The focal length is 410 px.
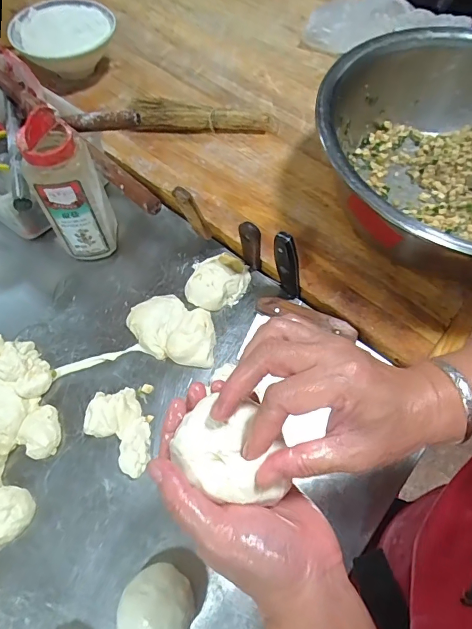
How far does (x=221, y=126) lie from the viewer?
786 mm

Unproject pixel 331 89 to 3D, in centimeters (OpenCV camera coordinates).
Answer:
(13.8, -32.5, 58.9)

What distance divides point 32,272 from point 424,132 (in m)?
0.745

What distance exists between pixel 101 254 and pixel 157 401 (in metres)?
0.260

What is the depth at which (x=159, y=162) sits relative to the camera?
0.752 meters

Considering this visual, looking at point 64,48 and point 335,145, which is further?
point 64,48

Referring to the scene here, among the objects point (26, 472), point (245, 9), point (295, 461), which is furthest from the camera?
point (245, 9)

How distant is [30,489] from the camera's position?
1.665ft

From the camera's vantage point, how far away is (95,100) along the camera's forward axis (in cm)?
83.1

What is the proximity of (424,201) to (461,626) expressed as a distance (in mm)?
643

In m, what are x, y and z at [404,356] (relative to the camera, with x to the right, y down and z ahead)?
(0.237, 0.059, 0.572)

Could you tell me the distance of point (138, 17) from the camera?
100.5 centimetres

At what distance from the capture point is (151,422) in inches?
21.37

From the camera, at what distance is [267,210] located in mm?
695

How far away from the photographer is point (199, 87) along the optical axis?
865 millimetres

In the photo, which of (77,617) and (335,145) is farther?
(335,145)

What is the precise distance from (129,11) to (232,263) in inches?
32.26

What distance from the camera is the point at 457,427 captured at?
0.262m

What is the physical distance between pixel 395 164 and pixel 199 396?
644 millimetres

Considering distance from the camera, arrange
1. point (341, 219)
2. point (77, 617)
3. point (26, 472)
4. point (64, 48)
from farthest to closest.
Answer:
point (64, 48) → point (341, 219) → point (26, 472) → point (77, 617)

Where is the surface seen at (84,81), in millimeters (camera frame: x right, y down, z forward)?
(-324, -498, 871)

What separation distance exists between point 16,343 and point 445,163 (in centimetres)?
76.9

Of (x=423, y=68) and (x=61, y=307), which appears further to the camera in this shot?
(x=423, y=68)
